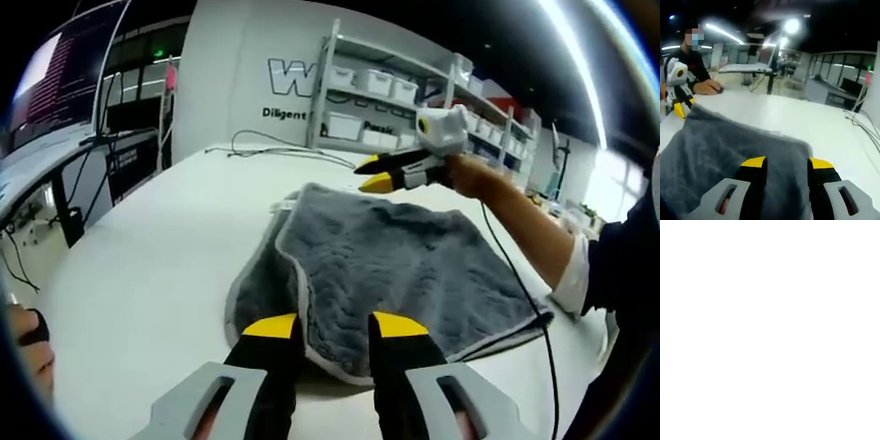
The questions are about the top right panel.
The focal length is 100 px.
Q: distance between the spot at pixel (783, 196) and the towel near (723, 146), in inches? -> 5.3
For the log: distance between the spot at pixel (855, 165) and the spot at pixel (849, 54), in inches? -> 175.1
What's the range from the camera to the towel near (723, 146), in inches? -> 6.4
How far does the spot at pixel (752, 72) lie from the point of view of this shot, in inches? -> 17.8
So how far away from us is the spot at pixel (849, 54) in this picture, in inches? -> 96.7
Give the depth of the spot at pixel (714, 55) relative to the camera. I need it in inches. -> 130.0
